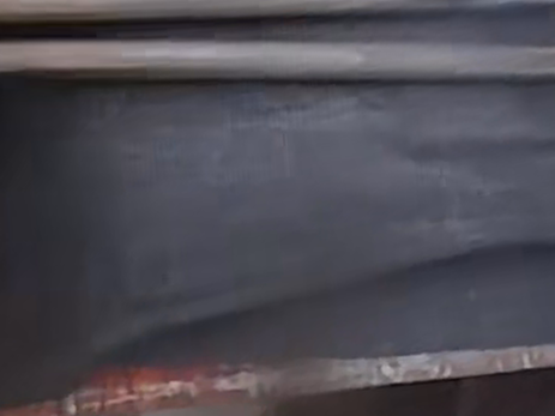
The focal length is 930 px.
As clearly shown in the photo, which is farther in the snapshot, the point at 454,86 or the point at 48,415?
the point at 454,86

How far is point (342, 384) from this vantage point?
1.105 ft

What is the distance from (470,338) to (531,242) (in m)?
0.043

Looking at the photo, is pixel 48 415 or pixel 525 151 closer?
pixel 48 415

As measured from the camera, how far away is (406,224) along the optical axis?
1.120 ft

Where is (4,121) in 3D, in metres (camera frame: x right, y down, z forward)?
(-0.097, -0.031, 0.332)

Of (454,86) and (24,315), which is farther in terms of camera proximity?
(454,86)

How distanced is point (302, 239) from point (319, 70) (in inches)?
2.63

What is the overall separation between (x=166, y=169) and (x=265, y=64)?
56 millimetres

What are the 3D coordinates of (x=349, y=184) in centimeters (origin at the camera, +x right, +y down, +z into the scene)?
(2.6, -0.9, 34.0)

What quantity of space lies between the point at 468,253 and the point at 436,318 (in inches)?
1.06

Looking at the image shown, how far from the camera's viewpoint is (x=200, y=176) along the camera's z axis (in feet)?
1.103

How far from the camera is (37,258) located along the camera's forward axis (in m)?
0.326

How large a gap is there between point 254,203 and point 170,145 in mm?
37

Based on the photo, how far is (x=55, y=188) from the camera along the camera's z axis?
33.0 centimetres

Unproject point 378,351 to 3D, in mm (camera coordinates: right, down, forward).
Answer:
(36, 52, 335)

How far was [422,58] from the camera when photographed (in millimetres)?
360

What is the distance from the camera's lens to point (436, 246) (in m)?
0.342

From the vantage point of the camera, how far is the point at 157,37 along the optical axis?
351 mm

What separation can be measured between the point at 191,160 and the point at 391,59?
0.087m

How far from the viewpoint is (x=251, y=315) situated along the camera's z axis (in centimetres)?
32.7
